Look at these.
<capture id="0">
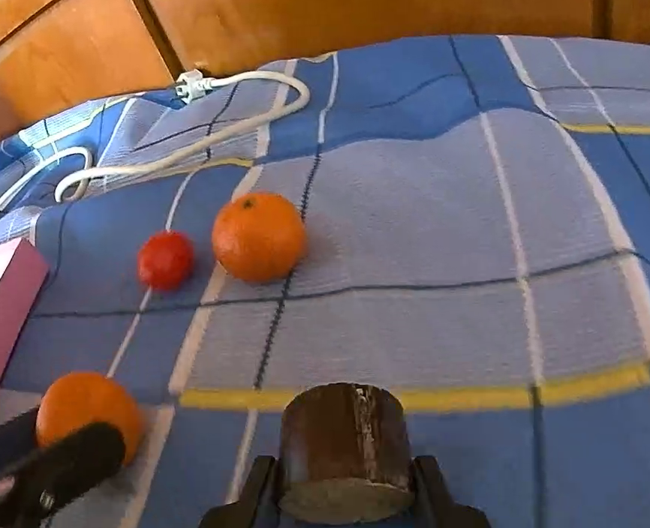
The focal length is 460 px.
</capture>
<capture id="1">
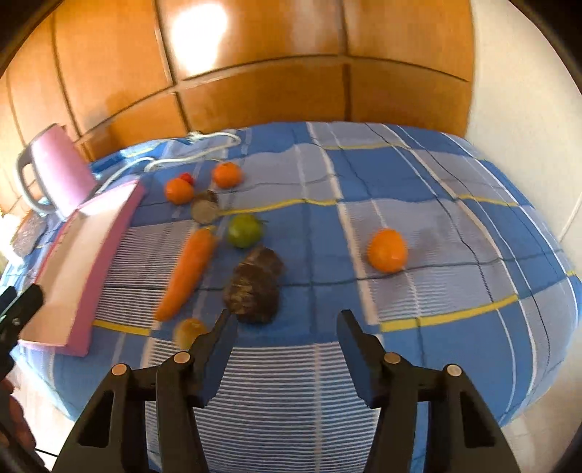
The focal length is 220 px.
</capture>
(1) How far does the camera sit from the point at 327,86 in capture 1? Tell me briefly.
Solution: Estimated at 15.1in.
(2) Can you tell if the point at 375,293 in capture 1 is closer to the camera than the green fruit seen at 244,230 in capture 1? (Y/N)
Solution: Y
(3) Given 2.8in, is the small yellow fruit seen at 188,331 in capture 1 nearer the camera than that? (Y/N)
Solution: N
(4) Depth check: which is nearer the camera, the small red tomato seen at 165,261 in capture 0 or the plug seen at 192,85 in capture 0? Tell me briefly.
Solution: The small red tomato is the nearer one.
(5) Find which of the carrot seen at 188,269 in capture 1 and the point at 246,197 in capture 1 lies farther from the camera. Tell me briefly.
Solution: My answer is the point at 246,197 in capture 1.
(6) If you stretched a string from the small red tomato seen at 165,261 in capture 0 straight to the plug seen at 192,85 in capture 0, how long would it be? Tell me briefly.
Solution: I get 10.0in.
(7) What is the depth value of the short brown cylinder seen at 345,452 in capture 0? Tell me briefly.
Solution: The camera is 3.7in from the short brown cylinder seen at 345,452 in capture 0.
